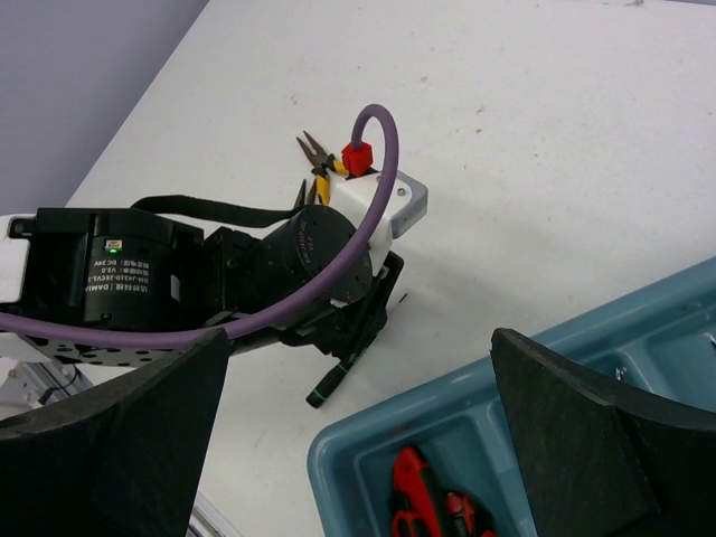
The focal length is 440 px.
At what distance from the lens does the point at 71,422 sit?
0.07m

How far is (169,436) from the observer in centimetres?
10.4

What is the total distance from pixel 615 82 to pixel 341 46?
34.7 centimetres

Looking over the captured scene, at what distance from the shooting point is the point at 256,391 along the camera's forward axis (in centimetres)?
47.1

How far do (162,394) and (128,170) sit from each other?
26.76 inches

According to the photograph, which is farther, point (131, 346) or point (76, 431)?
point (131, 346)

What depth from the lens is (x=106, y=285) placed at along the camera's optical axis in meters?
0.20

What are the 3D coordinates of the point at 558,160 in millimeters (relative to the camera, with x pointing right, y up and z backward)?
(196, 112, -440)

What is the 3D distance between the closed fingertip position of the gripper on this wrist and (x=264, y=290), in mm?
95

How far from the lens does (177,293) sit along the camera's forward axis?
0.754 feet

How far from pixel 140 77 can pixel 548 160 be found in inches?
27.12

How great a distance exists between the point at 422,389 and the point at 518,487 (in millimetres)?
93

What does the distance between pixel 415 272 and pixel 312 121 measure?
259 mm

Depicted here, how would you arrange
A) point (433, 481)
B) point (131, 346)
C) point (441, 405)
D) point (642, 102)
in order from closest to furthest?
1. point (131, 346)
2. point (441, 405)
3. point (433, 481)
4. point (642, 102)

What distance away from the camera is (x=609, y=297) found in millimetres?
383

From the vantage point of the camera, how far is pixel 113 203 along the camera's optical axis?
65.9cm

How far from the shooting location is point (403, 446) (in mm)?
368

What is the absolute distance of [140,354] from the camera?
216mm

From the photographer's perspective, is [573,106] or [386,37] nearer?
[573,106]

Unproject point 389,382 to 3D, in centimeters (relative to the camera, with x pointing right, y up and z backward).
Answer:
(2.5, -10.7, -42.5)

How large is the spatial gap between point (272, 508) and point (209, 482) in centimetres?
7.9

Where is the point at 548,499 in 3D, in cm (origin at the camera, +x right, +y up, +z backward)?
(4.4, -5.5, -10.5)

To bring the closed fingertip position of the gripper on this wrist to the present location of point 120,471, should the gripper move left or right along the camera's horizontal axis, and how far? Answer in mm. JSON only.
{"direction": "left", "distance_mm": 45}

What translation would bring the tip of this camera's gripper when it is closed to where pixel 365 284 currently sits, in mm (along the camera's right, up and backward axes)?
(3, 16, -96)

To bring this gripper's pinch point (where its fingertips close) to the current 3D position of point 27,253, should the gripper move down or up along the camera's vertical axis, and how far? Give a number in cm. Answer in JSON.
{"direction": "up", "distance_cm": 3.2}

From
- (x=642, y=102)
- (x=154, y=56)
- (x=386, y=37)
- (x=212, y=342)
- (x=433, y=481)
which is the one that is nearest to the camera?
(x=212, y=342)
